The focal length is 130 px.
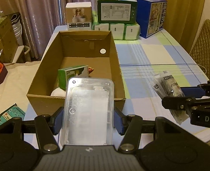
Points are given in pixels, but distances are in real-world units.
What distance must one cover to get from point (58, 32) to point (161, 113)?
48.0cm

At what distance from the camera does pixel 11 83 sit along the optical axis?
79.6 centimetres

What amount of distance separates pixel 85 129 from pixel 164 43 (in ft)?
2.525

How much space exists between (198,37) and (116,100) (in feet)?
3.761

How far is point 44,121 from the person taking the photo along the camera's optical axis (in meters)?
0.090

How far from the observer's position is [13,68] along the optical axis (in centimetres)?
90.9

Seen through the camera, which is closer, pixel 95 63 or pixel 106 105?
pixel 106 105

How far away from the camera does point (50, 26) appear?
5.051ft

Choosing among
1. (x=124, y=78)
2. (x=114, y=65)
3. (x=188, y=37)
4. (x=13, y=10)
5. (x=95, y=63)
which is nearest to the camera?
(x=114, y=65)

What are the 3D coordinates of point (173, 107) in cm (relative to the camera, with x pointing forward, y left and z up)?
(17.4, -10.2, -3.3)

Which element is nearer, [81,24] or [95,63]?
[95,63]

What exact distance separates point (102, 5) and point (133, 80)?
1.265ft

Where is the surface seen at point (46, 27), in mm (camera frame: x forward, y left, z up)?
(1545, 785, 797)

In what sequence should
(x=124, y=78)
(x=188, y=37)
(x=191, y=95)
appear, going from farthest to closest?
(x=188, y=37), (x=124, y=78), (x=191, y=95)

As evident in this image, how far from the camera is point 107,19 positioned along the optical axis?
609 millimetres

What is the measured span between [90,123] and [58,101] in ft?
0.516

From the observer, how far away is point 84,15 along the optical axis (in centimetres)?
60.4

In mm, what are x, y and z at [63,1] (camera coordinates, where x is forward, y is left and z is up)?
(1298, 472, 1007)

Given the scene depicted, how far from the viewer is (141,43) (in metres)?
0.695

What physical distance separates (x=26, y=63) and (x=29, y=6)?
90.4 cm

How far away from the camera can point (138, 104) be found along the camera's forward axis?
42.0cm

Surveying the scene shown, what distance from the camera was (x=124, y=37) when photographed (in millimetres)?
695

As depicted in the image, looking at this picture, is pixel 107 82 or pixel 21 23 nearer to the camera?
pixel 107 82
